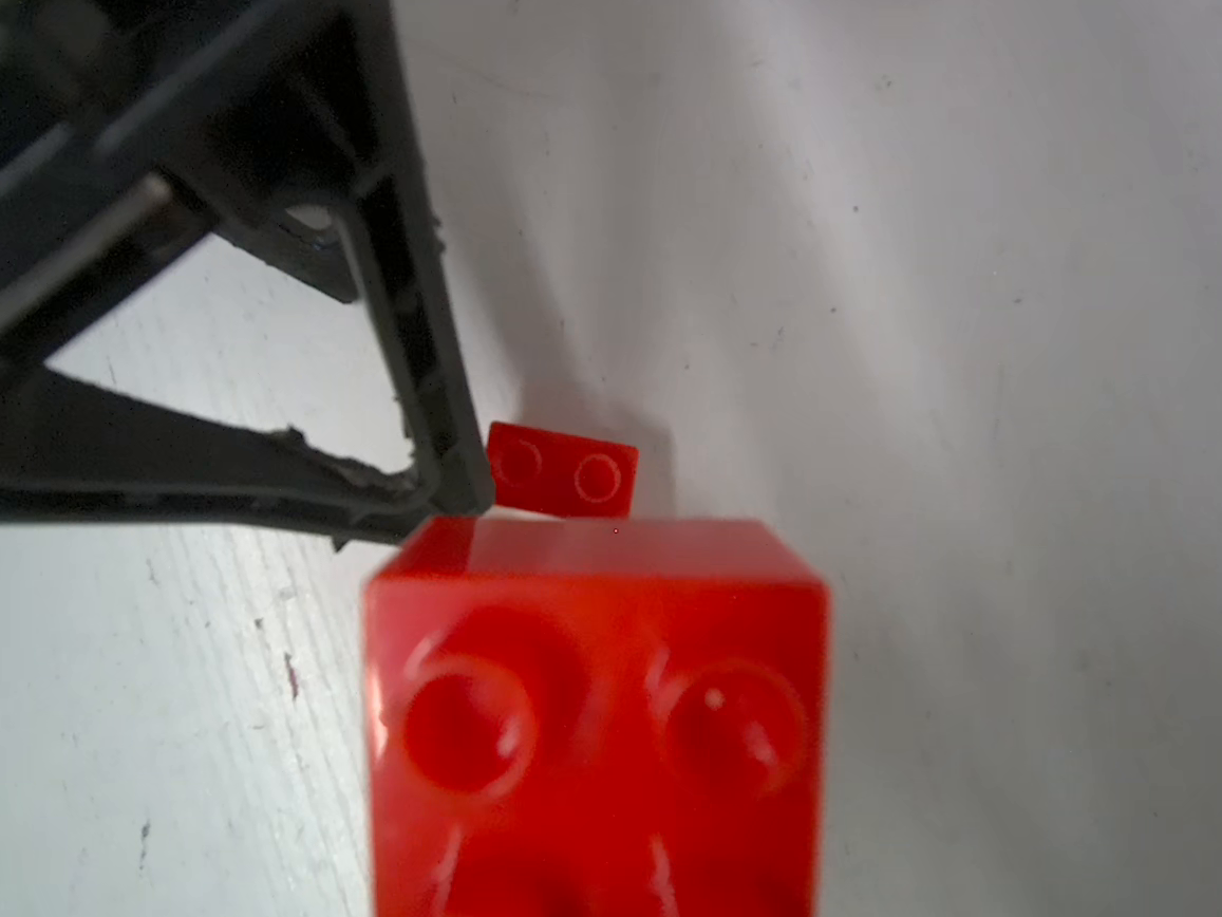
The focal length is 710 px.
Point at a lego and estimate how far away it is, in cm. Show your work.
Position in the image: (593, 790)
Opposite edges: (369, 790), (822, 790)
Apparent size = 822 - 369 = 453 px
True size ≈ 3.7 cm
Distance from the camera = focal length · true size / apparent size = 710 · 3.7 / 453 = 5.8 cm
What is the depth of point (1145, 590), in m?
0.162
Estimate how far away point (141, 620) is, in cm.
16.4
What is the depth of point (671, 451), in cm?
16.3
